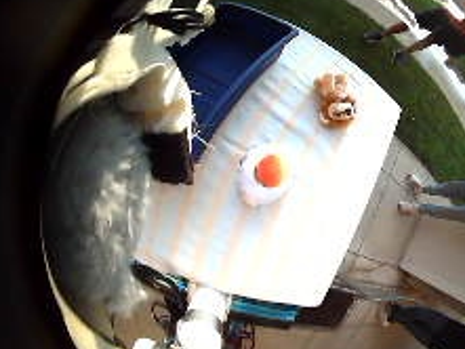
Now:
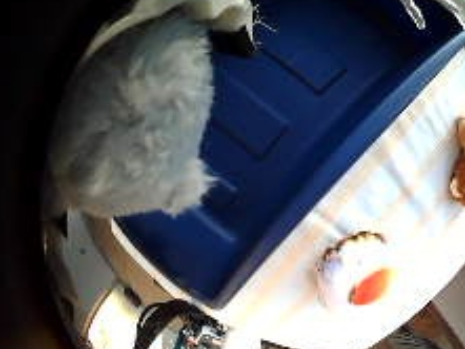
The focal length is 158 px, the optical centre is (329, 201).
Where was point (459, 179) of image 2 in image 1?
[323, 111]
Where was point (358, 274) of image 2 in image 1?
[256, 159]
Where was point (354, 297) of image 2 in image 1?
[259, 175]
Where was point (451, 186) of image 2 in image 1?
[320, 117]
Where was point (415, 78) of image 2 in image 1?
[255, 65]
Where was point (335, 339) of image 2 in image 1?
[287, 273]
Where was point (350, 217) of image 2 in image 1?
[256, 145]
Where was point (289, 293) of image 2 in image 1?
[229, 213]
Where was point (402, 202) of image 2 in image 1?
[288, 133]
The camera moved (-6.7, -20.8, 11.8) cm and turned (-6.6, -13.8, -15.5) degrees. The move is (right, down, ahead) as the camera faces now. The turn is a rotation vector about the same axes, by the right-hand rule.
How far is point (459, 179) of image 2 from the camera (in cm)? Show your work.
Match in image 1: (323, 111)
Lens distortion: too large to triangulate
Depth by eye ≈ 19.2 cm
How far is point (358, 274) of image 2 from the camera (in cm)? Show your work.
Match in image 1: (256, 159)
Lens distortion: too large to triangulate
Depth by eye ≈ 15.8 cm
